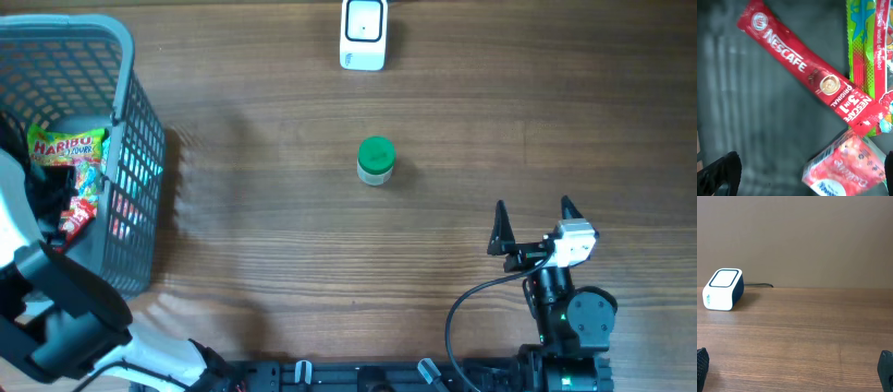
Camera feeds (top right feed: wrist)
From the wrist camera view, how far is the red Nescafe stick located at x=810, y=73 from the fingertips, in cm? Roughly 8 centimetres.
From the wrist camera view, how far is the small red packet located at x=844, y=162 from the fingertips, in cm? Roughly 7 centimetres.
